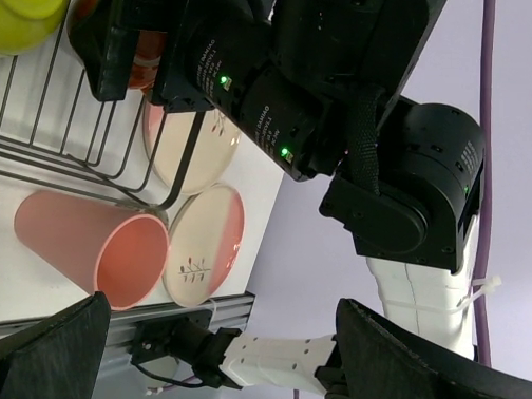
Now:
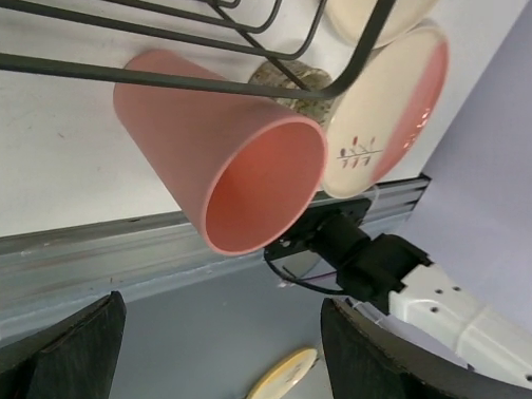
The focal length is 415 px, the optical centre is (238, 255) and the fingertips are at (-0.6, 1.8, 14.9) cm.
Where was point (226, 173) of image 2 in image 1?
[106, 250]
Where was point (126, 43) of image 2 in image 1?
[27, 186]
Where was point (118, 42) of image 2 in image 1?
[22, 185]
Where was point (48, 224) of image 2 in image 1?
out of view
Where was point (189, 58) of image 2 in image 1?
[68, 196]
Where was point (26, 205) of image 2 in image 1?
out of view
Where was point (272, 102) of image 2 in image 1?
[130, 210]
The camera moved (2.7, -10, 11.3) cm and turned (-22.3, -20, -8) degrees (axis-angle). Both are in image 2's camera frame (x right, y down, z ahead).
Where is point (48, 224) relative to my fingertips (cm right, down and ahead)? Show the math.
In image 1: out of view, so can't triangulate
Depth ≈ 30.4 cm
Right of the camera ≈ -14.1 cm
Down from the camera ≈ -2.3 cm
Offset = (right, down, depth) − fingertips = (-14.1, -2.3, 30.4) − (-0.6, 1.8, 14.9) = (-13.5, -4.1, 15.5) cm
Between the fingers? no
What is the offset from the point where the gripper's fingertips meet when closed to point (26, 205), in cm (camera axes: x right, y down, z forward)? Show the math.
In image 1: out of view, so can't triangulate
Depth ≈ 28.4 cm
Right of the camera = (x − centre x) × depth ÷ focal length = (26 − 238) × 28.4 ÷ 415 = -14.5 cm
Down from the camera = (y − centre y) × depth ÷ focal length = (205 − 255) × 28.4 ÷ 415 = -3.4 cm
Offset = (right, down, depth) − fingertips = (-14.5, -3.4, 28.4) − (-0.6, 1.8, 14.9) = (-13.9, -5.2, 13.5) cm
Between the fingers? no
